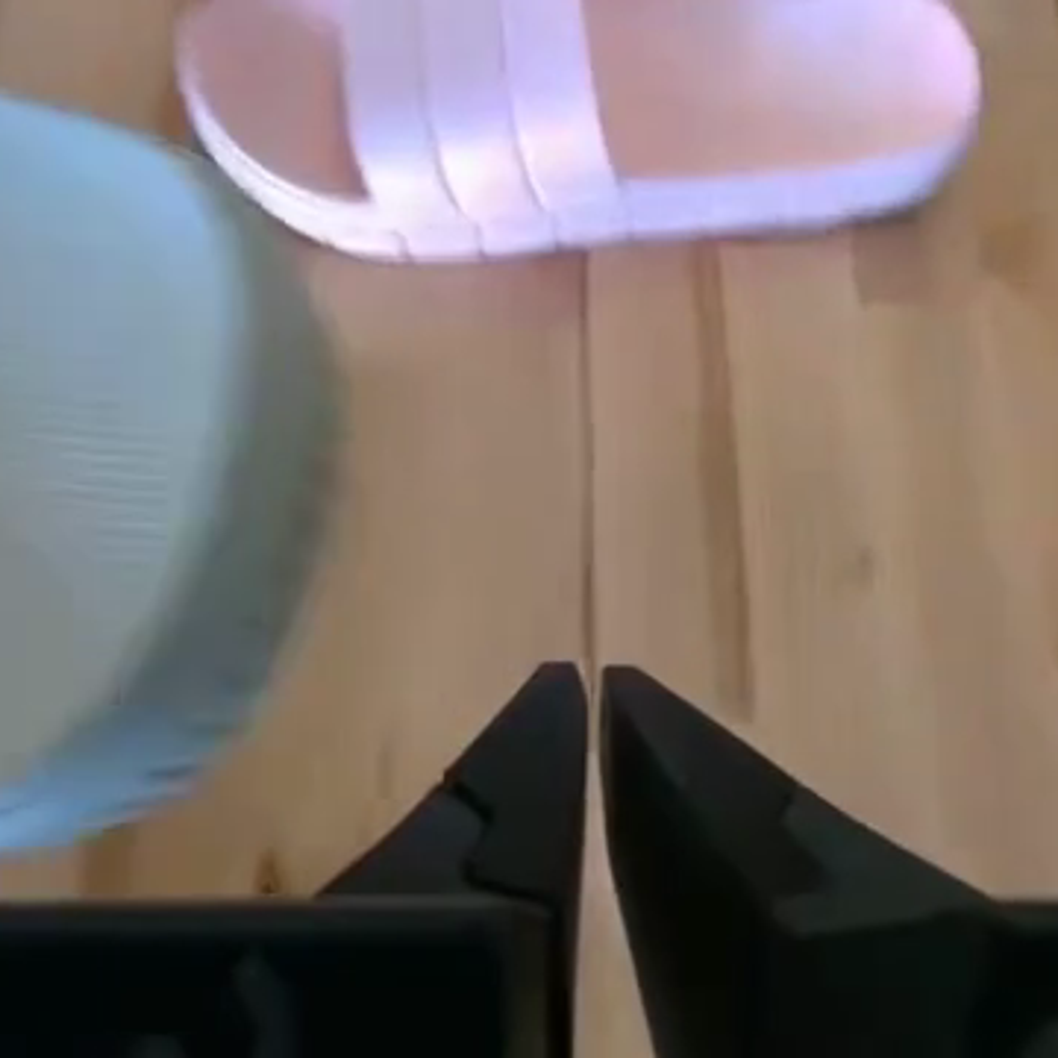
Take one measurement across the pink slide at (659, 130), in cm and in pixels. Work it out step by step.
True span ≈ 23.9 cm
Edge pixels: (198, 130), (971, 130)
Apparent span = 971 - 198 = 773 px
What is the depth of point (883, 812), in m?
0.252
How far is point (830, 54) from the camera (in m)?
0.315
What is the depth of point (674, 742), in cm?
8.3
